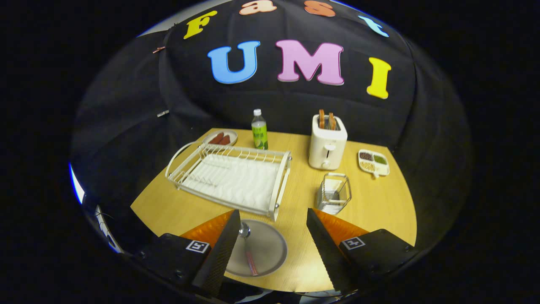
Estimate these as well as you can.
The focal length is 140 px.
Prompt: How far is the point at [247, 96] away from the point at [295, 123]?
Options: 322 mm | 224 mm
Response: 322 mm

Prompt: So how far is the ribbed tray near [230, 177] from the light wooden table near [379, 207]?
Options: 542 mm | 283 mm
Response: 542 mm

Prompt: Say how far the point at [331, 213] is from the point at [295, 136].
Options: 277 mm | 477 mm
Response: 477 mm

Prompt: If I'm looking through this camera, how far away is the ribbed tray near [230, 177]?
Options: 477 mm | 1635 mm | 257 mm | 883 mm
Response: 477 mm

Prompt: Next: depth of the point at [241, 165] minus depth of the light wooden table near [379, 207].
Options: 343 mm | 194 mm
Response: 194 mm

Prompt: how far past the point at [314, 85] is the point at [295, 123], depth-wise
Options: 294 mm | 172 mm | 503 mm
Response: 172 mm

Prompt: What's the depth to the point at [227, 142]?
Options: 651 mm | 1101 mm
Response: 651 mm

